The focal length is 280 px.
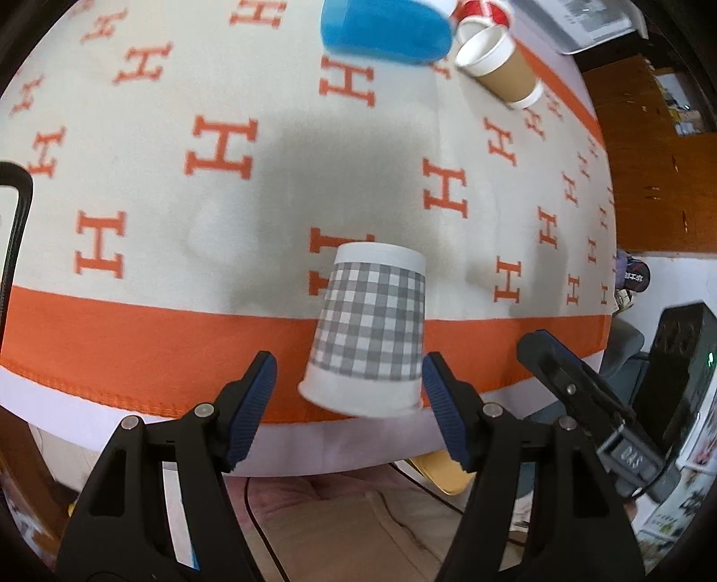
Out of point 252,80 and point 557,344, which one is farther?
point 252,80

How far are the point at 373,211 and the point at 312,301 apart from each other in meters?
0.077

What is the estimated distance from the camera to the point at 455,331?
0.229 m

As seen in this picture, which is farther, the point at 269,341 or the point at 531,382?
the point at 531,382

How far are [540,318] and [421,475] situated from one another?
73.0 cm

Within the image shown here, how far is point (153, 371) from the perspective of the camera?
0.147 m

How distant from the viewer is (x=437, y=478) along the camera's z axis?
68.1cm

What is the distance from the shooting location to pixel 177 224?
5.88 inches

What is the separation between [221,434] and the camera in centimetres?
6.9

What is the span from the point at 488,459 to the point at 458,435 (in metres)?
0.019

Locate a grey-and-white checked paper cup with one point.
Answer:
[369, 331]

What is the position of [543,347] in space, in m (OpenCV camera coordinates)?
(0.102, 0.034, 0.117)

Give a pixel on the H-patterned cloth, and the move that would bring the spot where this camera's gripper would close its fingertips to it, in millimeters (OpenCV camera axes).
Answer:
(134, 201), offset (-145, -89, 5)

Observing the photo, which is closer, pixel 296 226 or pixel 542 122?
pixel 296 226

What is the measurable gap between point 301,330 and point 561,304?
34.6cm

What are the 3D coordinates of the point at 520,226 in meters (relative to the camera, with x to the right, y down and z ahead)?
(0.183, -0.061, 0.255)

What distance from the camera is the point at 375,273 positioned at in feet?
0.456

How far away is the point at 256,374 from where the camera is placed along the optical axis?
10.0cm

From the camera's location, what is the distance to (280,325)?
178 millimetres
